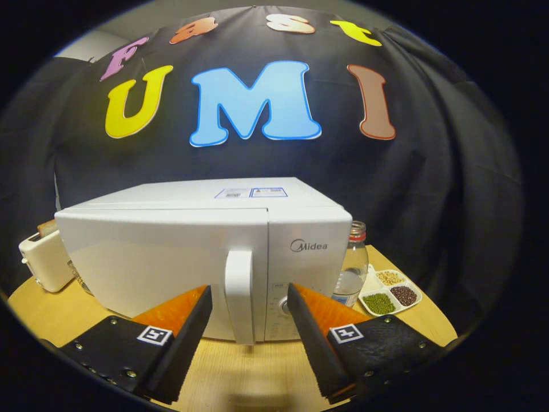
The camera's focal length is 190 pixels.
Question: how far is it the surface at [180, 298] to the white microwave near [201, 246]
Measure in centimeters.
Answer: 5.0 centimeters

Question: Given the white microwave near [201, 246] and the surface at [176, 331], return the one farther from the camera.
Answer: the white microwave near [201, 246]

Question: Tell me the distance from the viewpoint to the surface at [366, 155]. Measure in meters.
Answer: 0.462 meters

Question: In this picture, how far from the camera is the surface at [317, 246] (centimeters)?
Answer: 14.2 centimeters

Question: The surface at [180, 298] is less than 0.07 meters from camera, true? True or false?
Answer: false

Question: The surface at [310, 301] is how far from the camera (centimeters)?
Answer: 11.1 centimeters

